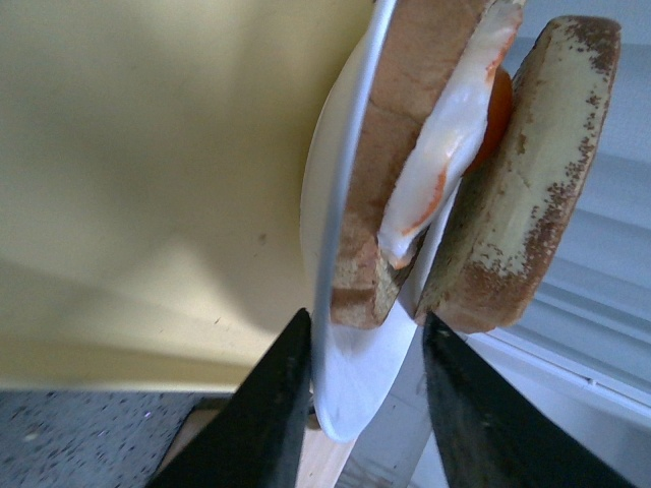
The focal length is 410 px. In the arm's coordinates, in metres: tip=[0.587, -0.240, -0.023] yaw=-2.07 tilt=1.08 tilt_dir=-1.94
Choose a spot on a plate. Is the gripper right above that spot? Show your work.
Plate: pixel (356, 363)
Going straight down, the gripper lands at: (352, 319)
Error right in the picture: about 0.014 m
Error up in the picture: about -0.025 m
Picture right, in the arm's axes = (cos(yaw), sin(yaw)) = (cos(-2.07), sin(-2.07)) = (-0.479, -0.878)
Picture up, in the arm's axes = (-sin(yaw), cos(yaw)) = (0.878, -0.479)
Move = error right * picture right + error up * picture up = 0.014 * (-0.479, -0.878) + (-0.025) * (0.878, -0.479) = (-0.029, 0.000) m
Goal = tip + move = (0.587, -0.240) + (-0.029, 0.000) = (0.558, -0.240) m
Length of the move = sqrt((-0.029)^2 + 0.000^2) = 0.029 m
Lined up (within 0.02 m)? 0.029 >= 0.02, so no
